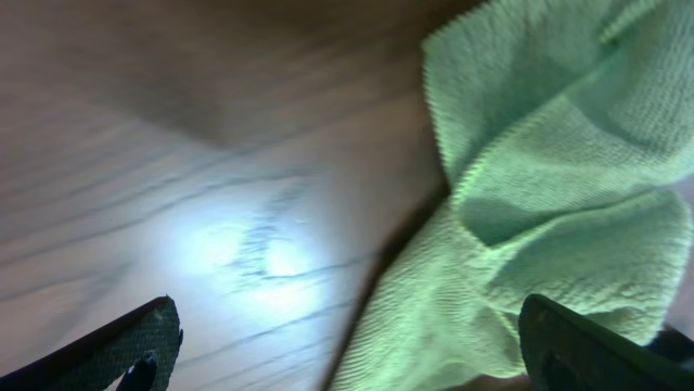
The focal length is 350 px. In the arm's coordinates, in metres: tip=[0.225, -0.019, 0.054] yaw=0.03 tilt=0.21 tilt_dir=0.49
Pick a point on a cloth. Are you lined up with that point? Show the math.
Cloth: pixel (560, 75)
Where the gripper would land: (314, 220)
Gap right in the picture ≈ 0.108 m
Gap up in the picture ≈ 0.064 m
Picture right, in the arm's axes = (cos(yaw), sin(yaw)) = (cos(0.03), sin(0.03)) = (1.000, 0.030)
Picture up, in the arm's axes = (-sin(yaw), cos(yaw)) = (-0.030, 1.000)
Move = gap right * picture right + gap up * picture up = 0.108 * (1.000, 0.030) + 0.064 * (-0.030, 1.000) = (0.106, 0.067) m
New position = tip + move = (0.225, -0.019) + (0.106, 0.067) = (0.331, 0.048) m
Distance to move = sqrt(0.106^2 + 0.067^2) = 0.125 m
Lined up (within 0.02 m)? 0.125 >= 0.02, so no
